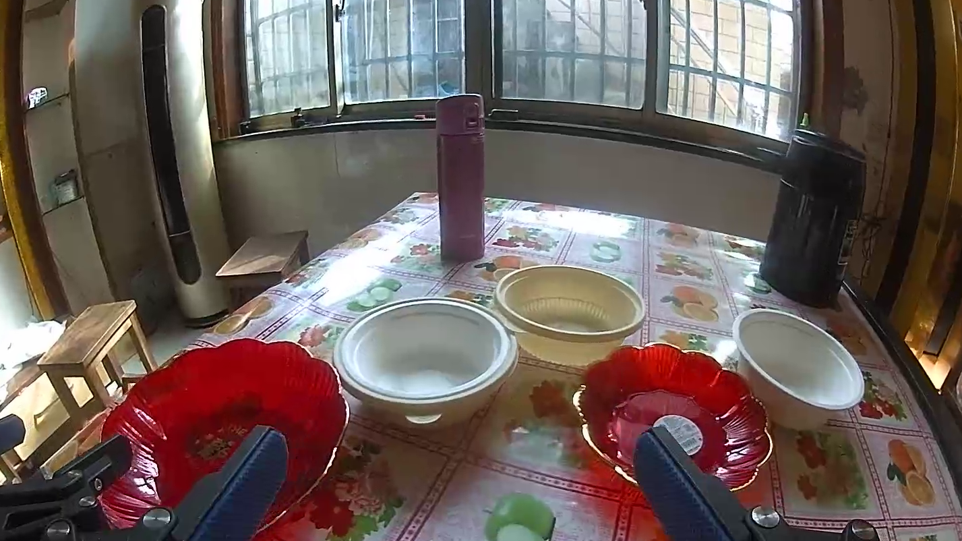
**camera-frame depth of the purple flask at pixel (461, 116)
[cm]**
Around 46.9 cm.

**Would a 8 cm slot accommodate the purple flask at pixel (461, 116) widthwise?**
Yes

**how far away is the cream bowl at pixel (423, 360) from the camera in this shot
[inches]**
That's 14.3 in.

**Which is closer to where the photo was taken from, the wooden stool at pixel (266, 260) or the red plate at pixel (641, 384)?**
The red plate is nearer the lens.

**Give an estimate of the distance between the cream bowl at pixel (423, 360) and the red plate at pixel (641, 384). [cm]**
Roughly 19.1 cm.

